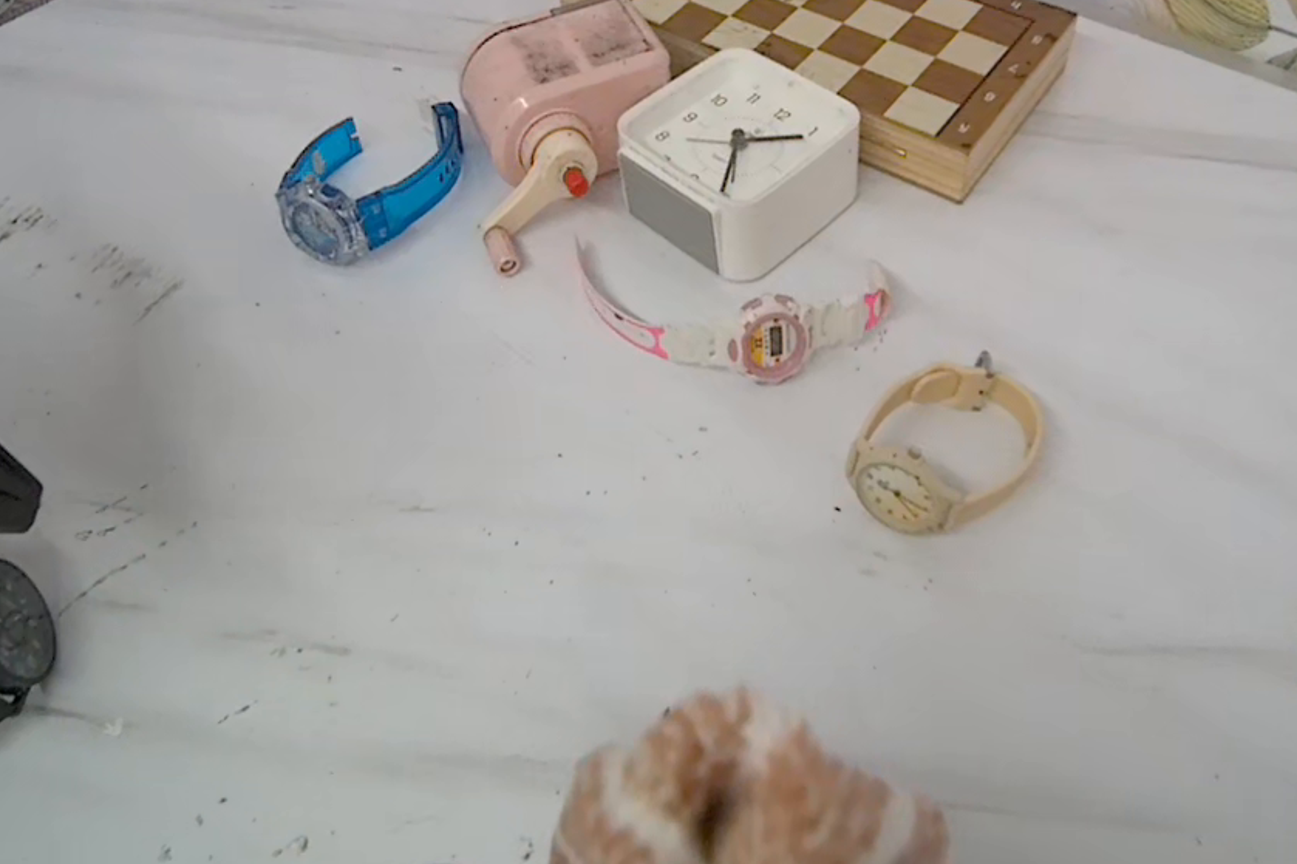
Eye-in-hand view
To be centred horizontally in the shot, must the beige watch located at [912, 500] move to the right or to the left? Answer in JSON. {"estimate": "left"}
Considering only width, is the beige watch located at [912, 500] narrow enough to pass between fingers opened to 80 mm? Answer in JSON. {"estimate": true}
Seen from the camera, does the brown striped cloth located at [727, 835] have to move closer or farther to get over to the beige watch located at [912, 500]? Answer in JSON. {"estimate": "farther"}
Along the camera's axes, how far is it from the pink-and-white watch located at [779, 333] to the beige watch located at [912, 500] in each of left/right, up/down and forward/back? In millimetres, please. Use signs: + is right and up and forward. Answer in JSON. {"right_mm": 42, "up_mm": -51, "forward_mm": -42}
For moving the brown striped cloth located at [727, 835] to the pink-and-white watch located at [779, 333], state the direction in the image: up or down. Answer in JSON. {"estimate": "up"}
